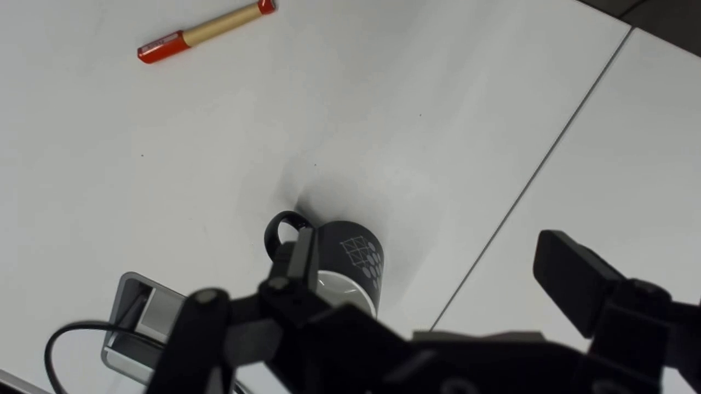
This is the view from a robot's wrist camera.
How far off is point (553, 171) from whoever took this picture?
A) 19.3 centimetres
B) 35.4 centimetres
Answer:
B) 35.4 centimetres
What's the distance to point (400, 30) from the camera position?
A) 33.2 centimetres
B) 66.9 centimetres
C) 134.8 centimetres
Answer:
A) 33.2 centimetres
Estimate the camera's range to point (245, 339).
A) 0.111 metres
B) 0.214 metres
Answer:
A) 0.111 metres
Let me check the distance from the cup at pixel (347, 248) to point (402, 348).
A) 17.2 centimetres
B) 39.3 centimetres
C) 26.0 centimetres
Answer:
C) 26.0 centimetres
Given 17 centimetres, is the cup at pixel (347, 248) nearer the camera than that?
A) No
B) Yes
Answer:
A) No
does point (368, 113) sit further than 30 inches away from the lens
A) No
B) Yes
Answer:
A) No
